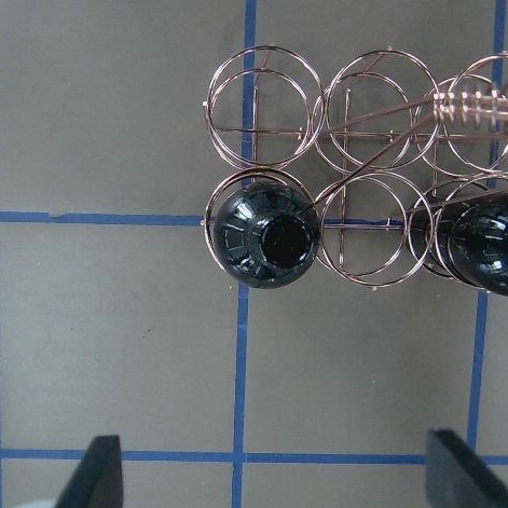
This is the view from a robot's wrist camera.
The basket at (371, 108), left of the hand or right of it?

right

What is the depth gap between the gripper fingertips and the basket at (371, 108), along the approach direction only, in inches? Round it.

13

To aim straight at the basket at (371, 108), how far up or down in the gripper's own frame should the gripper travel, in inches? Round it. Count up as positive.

+7

